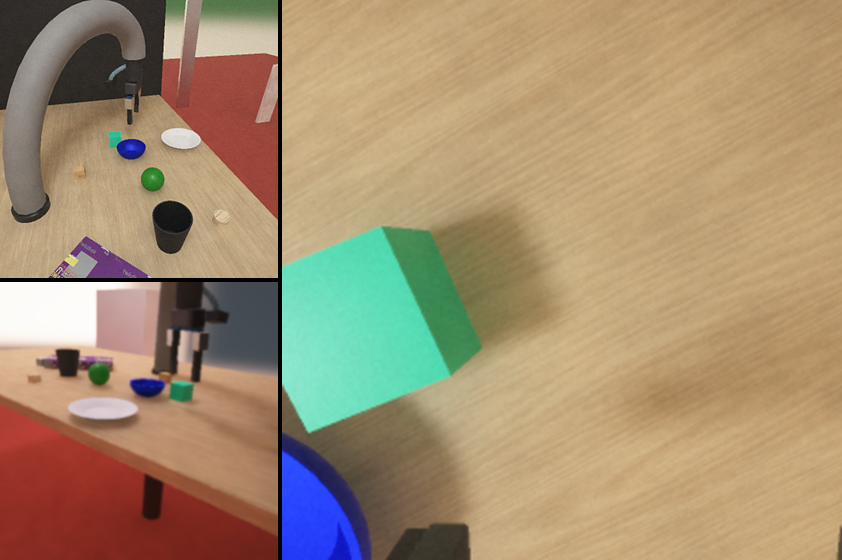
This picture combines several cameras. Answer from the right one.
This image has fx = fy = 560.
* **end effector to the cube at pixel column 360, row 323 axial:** 0.034 m
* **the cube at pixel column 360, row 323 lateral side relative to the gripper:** left
